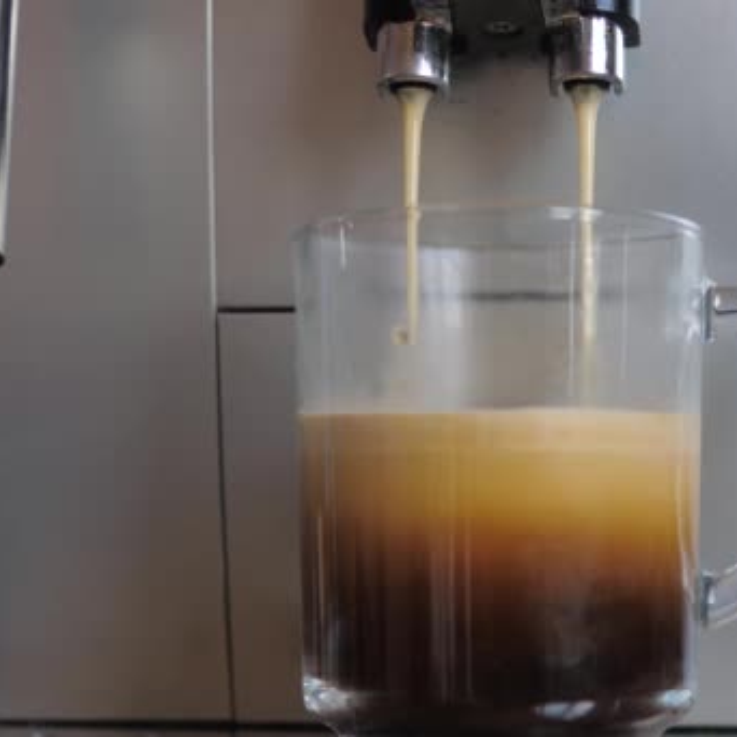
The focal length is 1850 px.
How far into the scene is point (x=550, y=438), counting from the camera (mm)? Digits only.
338
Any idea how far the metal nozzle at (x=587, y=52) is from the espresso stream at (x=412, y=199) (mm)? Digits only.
47
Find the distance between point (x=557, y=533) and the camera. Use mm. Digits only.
340
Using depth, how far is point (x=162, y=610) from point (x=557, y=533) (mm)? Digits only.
117
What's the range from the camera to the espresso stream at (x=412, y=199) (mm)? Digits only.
380
